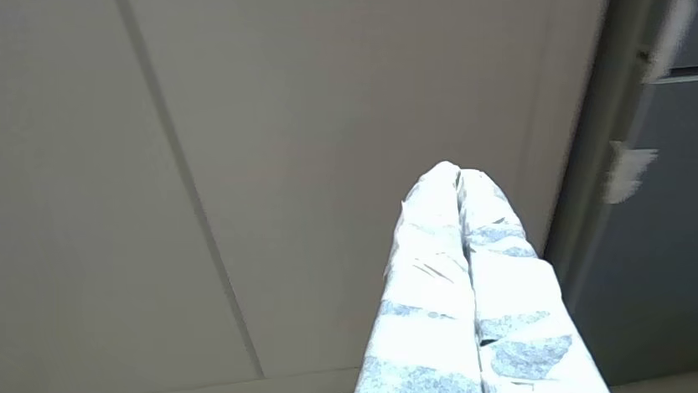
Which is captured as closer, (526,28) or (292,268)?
(526,28)

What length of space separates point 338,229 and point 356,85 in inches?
8.69

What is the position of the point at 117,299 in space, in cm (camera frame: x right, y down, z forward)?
(-32.7, 14.8, 81.7)

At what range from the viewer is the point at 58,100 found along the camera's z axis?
1.928ft

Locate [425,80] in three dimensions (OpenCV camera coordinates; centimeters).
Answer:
(8.5, -12.6, 59.6)

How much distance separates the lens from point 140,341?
35.23 inches

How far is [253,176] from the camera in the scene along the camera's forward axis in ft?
2.191

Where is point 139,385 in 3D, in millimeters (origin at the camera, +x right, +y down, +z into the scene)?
(-367, 336, 1001)

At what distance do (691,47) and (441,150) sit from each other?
28.7 centimetres

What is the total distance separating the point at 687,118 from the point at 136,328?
812mm

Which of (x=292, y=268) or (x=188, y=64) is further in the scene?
(x=292, y=268)

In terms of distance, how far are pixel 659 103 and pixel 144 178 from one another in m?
0.582

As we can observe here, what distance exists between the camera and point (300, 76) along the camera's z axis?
583 millimetres

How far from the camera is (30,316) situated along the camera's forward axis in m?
0.835

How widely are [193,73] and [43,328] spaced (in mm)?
521

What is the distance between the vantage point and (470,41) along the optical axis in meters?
0.569

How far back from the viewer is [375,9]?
1.767 ft

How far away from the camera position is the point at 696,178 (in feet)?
2.055

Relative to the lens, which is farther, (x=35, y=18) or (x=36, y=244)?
(x=36, y=244)

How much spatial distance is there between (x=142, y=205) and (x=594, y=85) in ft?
1.838

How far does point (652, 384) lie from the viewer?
1.058 m
